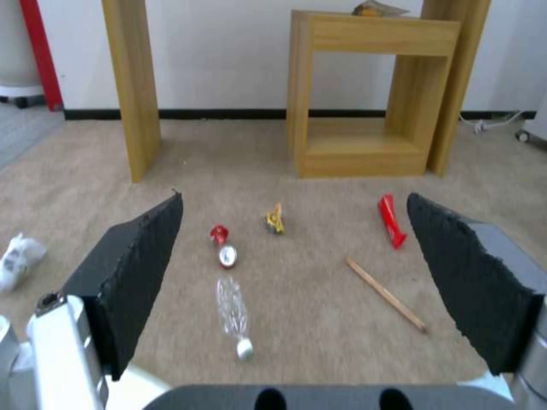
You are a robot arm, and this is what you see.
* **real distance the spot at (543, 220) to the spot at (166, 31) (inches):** 71.4
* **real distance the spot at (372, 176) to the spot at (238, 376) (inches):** 35.2
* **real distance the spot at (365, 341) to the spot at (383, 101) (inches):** 56.5
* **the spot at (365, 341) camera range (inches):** 24.5
